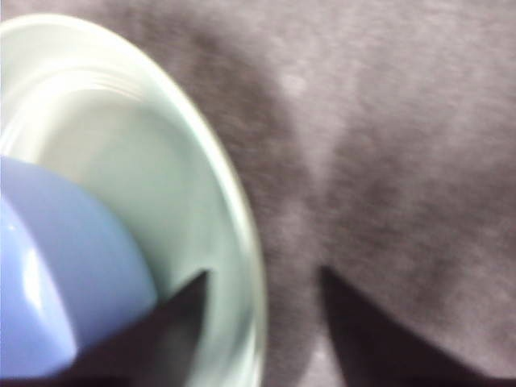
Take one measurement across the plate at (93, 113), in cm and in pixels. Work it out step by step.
Physical size ≈ 15.8 cm
Edge pixels: (10, 21), (265, 337)
Size in the image = √((265 − 10)² + (337 − 21)²) = 406 px
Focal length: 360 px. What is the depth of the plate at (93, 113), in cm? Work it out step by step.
Distance from the camera = focal length × physical size ÷ size in the image = 360 × 15.8 ÷ 406 = 14.0 cm
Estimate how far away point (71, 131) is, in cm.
16.2
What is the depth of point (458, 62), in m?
0.097
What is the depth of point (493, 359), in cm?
10.1
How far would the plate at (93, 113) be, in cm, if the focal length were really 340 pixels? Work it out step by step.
Distance from the camera = focal length × physical size ÷ size in the image = 340 × 15.8 ÷ 406 = 13.2 cm
